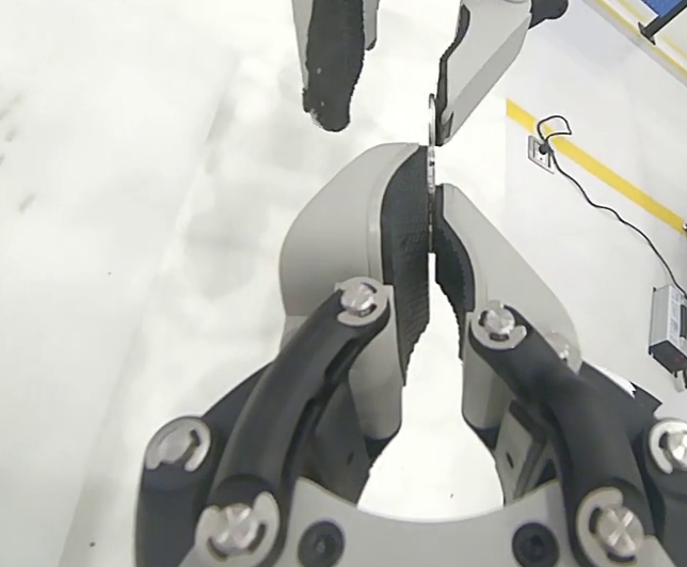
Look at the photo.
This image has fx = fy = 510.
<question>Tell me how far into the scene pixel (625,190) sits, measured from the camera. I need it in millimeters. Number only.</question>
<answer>1894</answer>
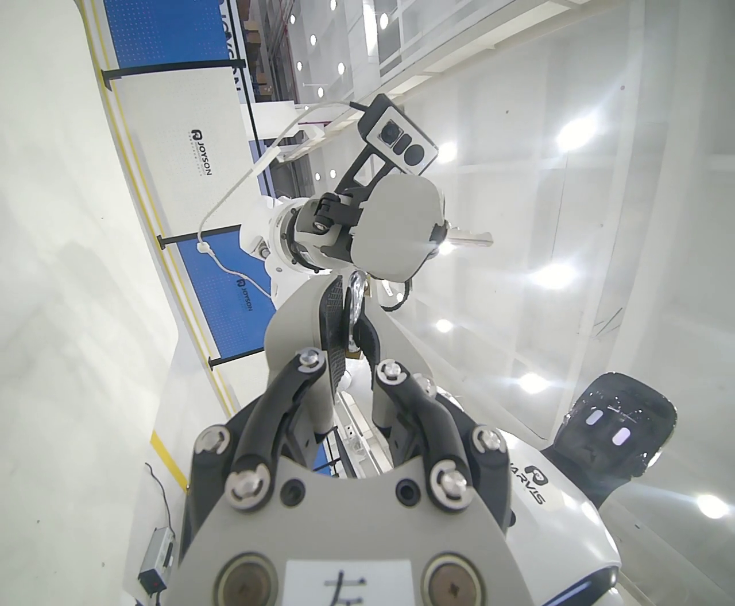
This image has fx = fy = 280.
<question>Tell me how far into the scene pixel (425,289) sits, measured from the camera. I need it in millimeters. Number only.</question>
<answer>6421</answer>
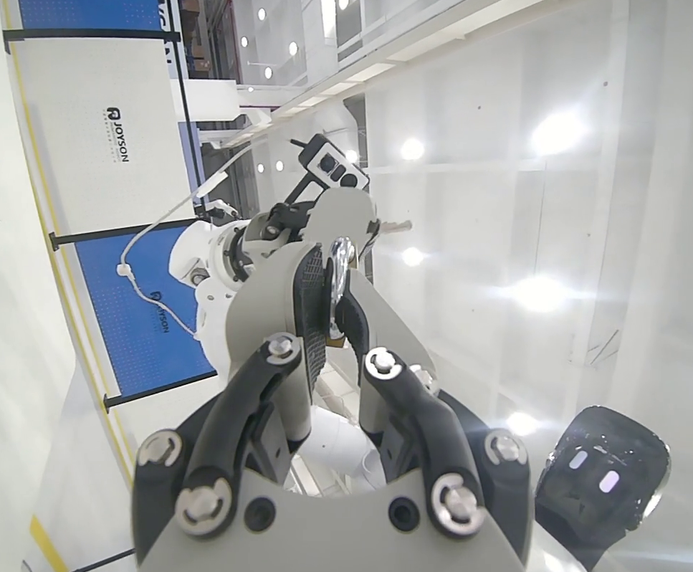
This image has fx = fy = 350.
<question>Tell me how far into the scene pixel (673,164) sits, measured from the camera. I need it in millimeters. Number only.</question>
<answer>3570</answer>
